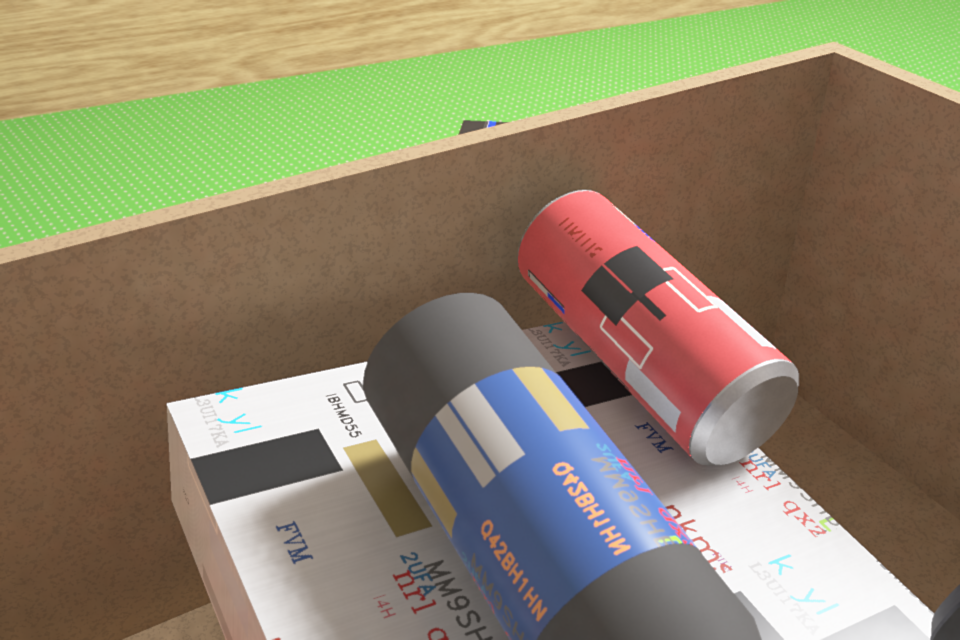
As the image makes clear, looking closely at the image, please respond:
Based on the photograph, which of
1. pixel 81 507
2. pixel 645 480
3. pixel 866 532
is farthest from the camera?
pixel 866 532

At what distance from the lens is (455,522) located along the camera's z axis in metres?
0.291

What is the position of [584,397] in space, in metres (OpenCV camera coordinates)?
(0.045, 0.033, 0.412)

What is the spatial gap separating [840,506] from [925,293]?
0.127 meters

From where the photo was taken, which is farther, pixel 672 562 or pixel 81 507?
pixel 81 507

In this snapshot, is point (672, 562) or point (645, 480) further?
point (645, 480)

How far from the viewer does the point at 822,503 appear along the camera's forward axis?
1.784ft

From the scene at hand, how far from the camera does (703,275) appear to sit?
0.555 m

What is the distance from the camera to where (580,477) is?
276 millimetres

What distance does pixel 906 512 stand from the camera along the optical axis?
0.538m

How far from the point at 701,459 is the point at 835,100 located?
25.2 centimetres

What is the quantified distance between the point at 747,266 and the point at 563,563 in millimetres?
353

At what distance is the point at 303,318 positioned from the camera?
0.429 m

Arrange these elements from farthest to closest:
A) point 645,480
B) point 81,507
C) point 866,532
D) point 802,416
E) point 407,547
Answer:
point 802,416 → point 866,532 → point 81,507 → point 645,480 → point 407,547

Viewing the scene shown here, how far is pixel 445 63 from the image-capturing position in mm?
3634

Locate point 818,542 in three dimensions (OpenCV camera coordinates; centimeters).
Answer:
(12.6, 8.3, 36.0)

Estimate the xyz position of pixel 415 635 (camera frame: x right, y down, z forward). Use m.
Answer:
(-0.020, 0.098, 0.300)

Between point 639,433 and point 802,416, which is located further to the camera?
point 802,416

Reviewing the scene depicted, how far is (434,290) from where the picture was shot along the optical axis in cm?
45.9

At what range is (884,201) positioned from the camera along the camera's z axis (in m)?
0.513

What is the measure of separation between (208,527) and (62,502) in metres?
0.112

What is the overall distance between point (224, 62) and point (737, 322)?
10.949ft

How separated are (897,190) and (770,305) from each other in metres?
0.121
